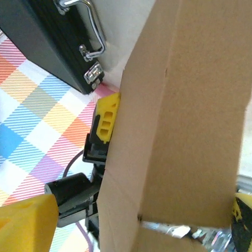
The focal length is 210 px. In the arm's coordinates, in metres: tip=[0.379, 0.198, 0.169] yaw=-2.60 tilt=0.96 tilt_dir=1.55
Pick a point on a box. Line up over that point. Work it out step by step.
Box: at (183, 115)
Spot straight below the gripper: (141, 204)
Error right in the image ≈ -0.006 m (measured parallel to the ground, though from here the point appears right of the landing spot)
Error up in the image ≈ 0.022 m
Image right, in the arm's axes = (cos(yaw), sin(yaw)) = (cos(-2.60), sin(-2.60)) = (-0.857, -0.516)
Image up, in the arm's axes = (-sin(yaw), cos(yaw)) = (0.516, -0.857)
Move = error right × image right + error up × image up = -0.006 × (-0.857, -0.516) + 0.022 × (0.516, -0.857) = (0.016, -0.016) m
Target = tip + move = (0.379, 0.198) + (0.016, -0.016) = (0.395, 0.182) m
Length of the move = √(0.016² + (-0.016)²) = 0.023 m
Lined up already (within 0.02 m)? 0.023 ≥ 0.02, so no
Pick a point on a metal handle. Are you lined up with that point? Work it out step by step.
Metal handle: at (96, 29)
Spot straight below the gripper: (141, 204)
Error right in the image ≈ -0.192 m
Error up in the image ≈ -0.129 m (measured parallel to the ground, though from here the point appears above the landing spot)
Image right, in the arm's axes = (cos(yaw), sin(yaw)) = (cos(-2.60), sin(-2.60)) = (-0.857, -0.516)
Image up, in the arm's axes = (-sin(yaw), cos(yaw)) = (0.516, -0.857)
Move = error right × image right + error up × image up = -0.192 × (-0.857, -0.516) + (-0.129) × (0.516, -0.857) = (0.098, 0.210) m
Target = tip + move = (0.379, 0.198) + (0.098, 0.210) = (0.477, 0.408) m
Length of the move = √(0.098² + 0.210²) = 0.232 m
Lined up (within 0.02 m)? 0.232 ≥ 0.02, so no
